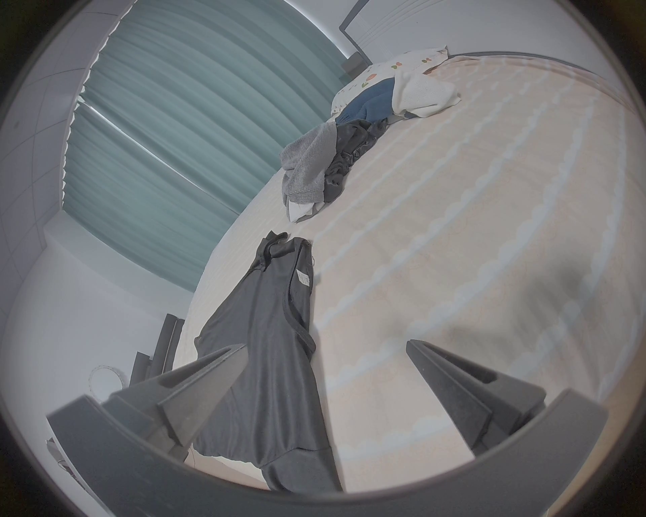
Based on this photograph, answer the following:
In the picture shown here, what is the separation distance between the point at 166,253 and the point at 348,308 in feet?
8.377

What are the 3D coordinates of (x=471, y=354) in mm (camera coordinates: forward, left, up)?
(98, -115, -74)

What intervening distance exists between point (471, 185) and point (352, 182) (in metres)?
0.230

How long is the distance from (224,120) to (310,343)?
169.2 centimetres

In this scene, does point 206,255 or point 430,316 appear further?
point 206,255

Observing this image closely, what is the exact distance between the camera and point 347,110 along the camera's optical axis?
1.205 ft

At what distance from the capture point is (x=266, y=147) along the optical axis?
4.261 feet

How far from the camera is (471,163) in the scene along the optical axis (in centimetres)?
16.5

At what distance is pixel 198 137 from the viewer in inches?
43.00

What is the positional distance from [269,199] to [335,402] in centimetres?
85.0

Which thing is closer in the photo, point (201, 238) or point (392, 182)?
point (392, 182)

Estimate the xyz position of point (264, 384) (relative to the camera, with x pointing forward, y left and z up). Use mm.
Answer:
(226, 90, -193)

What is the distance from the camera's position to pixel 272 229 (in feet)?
1.761

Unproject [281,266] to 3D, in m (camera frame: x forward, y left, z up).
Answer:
(0.360, 0.086, -0.015)

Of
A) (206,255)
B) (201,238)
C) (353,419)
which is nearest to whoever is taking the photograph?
(353,419)

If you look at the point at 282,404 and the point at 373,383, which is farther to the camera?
the point at 282,404

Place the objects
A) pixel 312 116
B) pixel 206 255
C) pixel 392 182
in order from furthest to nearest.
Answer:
pixel 206 255
pixel 312 116
pixel 392 182

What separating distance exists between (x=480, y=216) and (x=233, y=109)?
66.56 inches

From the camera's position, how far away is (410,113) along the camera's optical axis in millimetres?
301

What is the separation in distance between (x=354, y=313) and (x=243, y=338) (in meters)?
0.266

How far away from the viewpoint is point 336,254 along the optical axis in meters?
0.266

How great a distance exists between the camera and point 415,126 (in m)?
0.290

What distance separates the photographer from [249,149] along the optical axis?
50.46 inches
